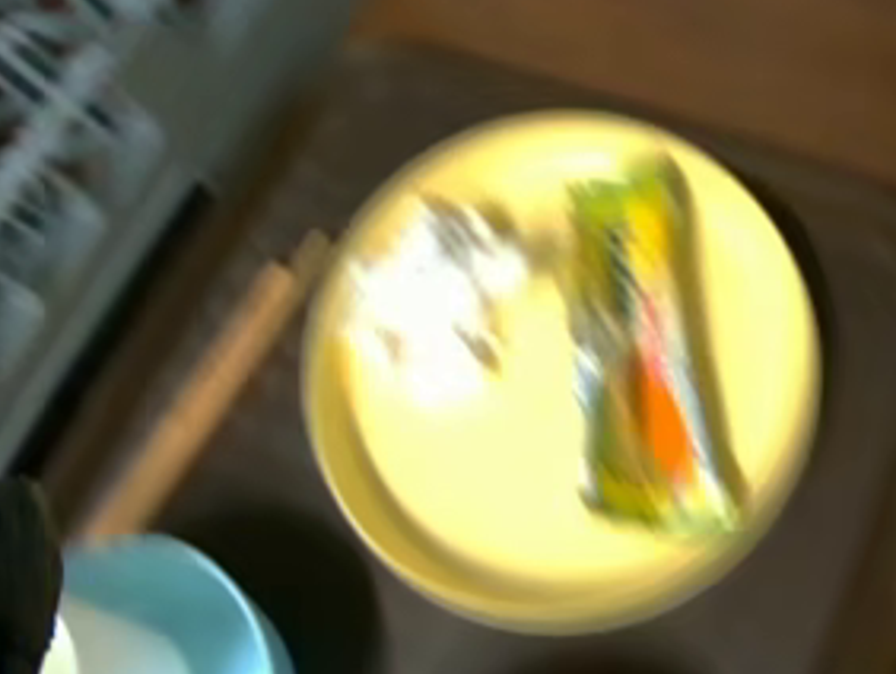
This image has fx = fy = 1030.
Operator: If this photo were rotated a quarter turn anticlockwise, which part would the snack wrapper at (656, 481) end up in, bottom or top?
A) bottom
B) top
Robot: B
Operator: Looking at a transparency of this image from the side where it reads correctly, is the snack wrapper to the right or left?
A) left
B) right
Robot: B
